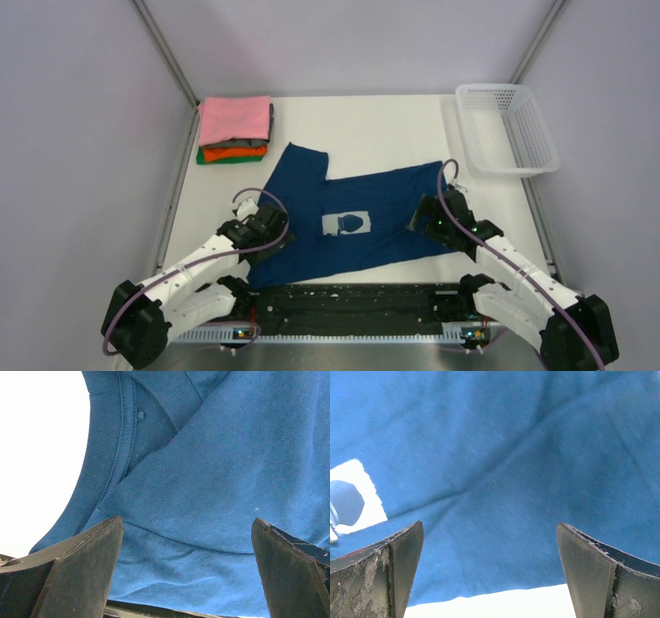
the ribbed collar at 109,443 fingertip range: 7.0 centimeters
